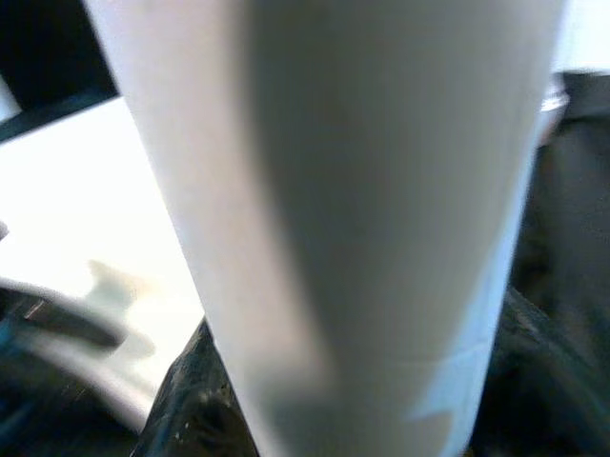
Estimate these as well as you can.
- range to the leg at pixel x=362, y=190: 5 centimetres
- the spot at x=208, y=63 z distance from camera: 4 centimetres
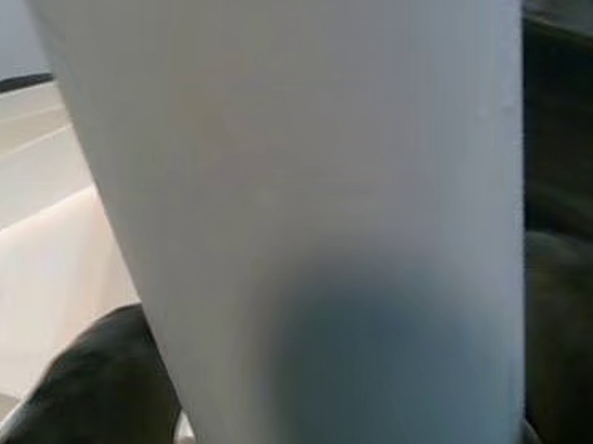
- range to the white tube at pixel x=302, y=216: 5 centimetres
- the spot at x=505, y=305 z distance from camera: 6 centimetres
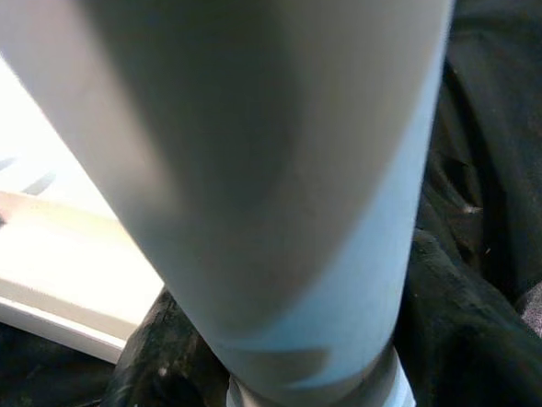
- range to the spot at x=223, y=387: 7 centimetres
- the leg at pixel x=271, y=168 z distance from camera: 5 centimetres
